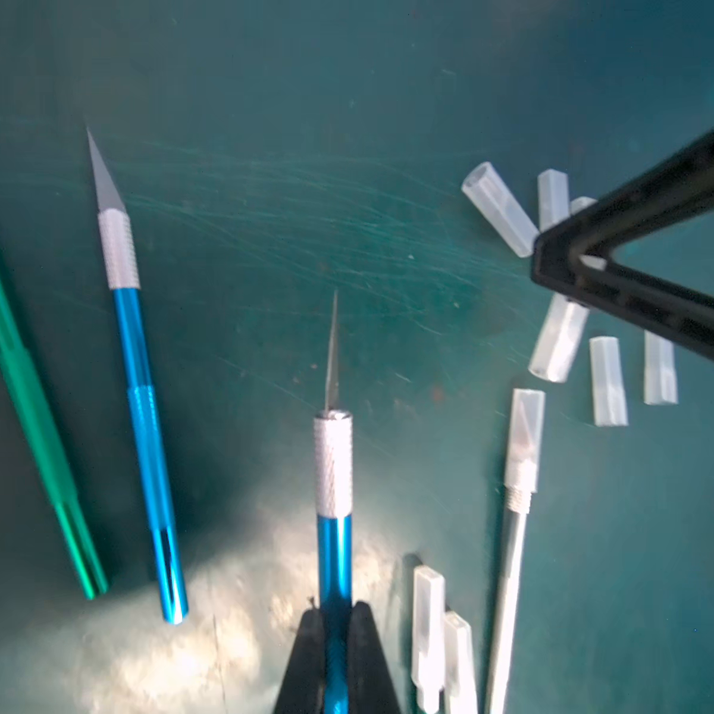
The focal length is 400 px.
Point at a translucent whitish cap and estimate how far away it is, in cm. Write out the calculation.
Location: (610, 412)
Opposite edges: (605, 337), (611, 425)
Size in pixels = √((611 - 605)² + (425 - 337)²) = 88 px
True size ≈ 3.9 cm
Distance from the camera = focal length × true size / size in pixels = 400 × 3.9 / 88 = 17.7 cm
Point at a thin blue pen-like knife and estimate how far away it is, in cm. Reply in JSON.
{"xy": [110, 209], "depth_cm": 11.1}
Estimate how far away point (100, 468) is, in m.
0.114
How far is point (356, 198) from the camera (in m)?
0.141
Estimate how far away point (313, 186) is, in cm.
13.5
